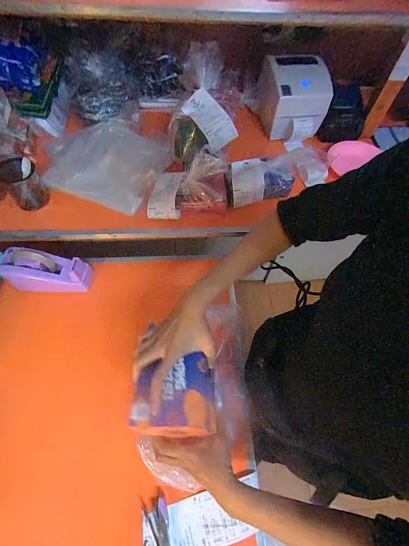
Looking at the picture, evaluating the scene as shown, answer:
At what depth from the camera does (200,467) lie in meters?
0.434

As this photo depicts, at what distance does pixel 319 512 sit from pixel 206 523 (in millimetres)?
218

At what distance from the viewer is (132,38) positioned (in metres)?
0.759

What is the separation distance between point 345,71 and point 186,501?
113.4cm

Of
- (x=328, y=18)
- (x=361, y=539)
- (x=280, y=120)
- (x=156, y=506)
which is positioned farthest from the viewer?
(x=280, y=120)

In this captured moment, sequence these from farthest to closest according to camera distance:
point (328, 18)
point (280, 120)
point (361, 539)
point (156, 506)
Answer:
1. point (280, 120)
2. point (328, 18)
3. point (156, 506)
4. point (361, 539)

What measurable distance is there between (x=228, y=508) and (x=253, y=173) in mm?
686

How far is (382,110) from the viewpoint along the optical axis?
85.0cm

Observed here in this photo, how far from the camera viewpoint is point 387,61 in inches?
28.80

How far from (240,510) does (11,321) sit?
0.635 m

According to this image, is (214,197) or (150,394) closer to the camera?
(150,394)

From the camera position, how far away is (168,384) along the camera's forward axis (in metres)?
0.405

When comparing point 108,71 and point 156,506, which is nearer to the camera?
point 156,506

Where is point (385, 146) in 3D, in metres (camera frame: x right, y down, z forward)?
(0.641, -0.446, 0.927)

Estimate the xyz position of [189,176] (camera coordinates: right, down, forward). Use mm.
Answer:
(-37, -233, 636)

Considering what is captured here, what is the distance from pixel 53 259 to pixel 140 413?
46.2 centimetres

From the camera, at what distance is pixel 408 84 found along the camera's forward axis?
32.66 inches

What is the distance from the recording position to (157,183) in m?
0.673

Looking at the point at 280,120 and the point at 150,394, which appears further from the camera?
the point at 280,120

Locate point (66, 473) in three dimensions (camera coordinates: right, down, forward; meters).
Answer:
(-0.270, 0.393, 0.512)

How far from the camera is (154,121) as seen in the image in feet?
3.160

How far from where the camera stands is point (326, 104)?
31.57 inches

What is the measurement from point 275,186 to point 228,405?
21.60 inches
